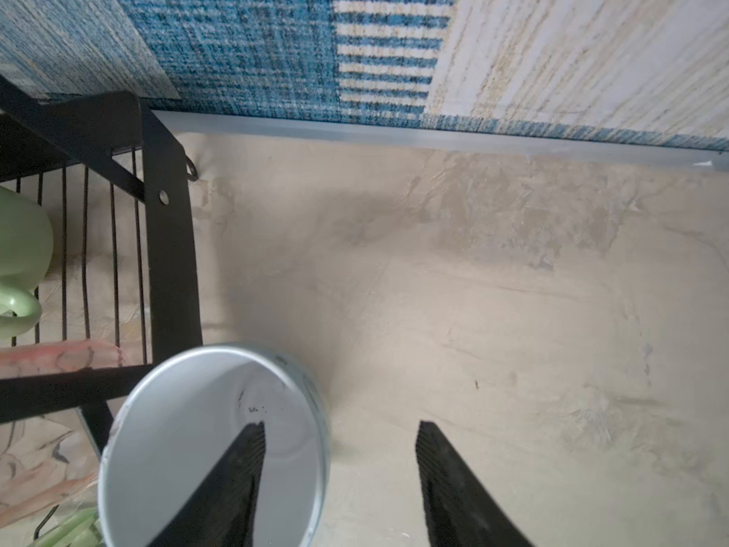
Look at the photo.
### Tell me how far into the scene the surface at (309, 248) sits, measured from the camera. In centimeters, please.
Approx. 22.7 centimeters.

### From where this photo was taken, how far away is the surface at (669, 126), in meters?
Approx. 0.251 meters.

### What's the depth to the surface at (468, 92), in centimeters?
Approx. 23.5 centimeters.

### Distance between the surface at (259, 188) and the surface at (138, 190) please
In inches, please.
Approx. 3.4 inches.

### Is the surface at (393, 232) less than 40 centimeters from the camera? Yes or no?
Yes.

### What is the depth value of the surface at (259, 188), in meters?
Approx. 0.234 meters.

